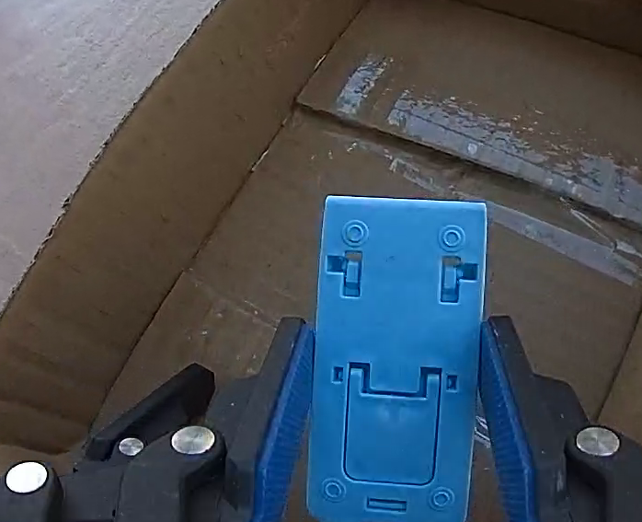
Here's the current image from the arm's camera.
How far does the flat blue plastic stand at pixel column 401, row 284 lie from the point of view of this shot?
About 12.1 centimeters.

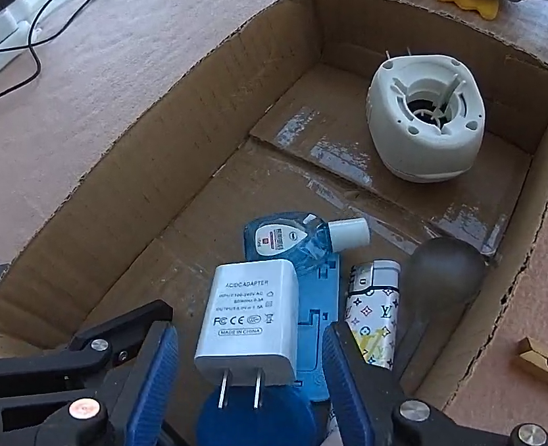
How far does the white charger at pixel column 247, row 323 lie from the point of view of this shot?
About 14.5 centimeters.

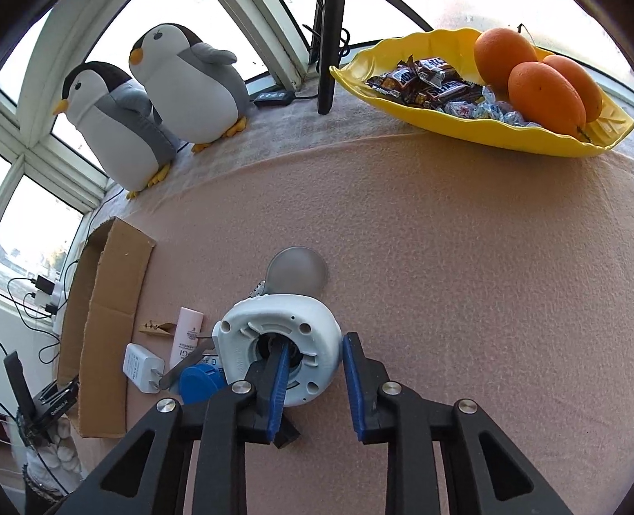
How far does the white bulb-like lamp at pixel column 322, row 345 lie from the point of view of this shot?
About 9.6 centimeters.

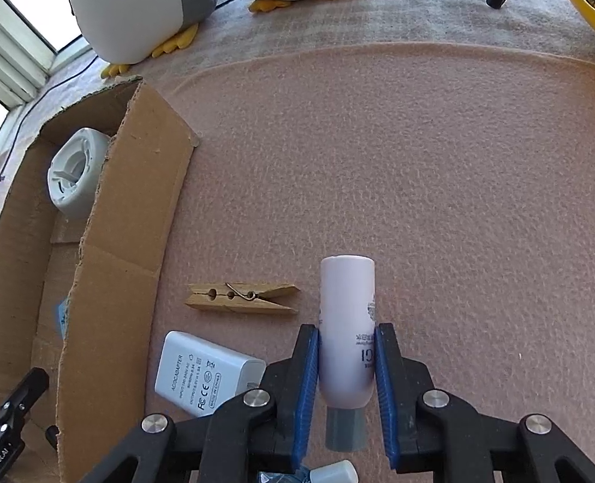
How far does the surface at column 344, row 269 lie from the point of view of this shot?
About 11.8 centimeters.

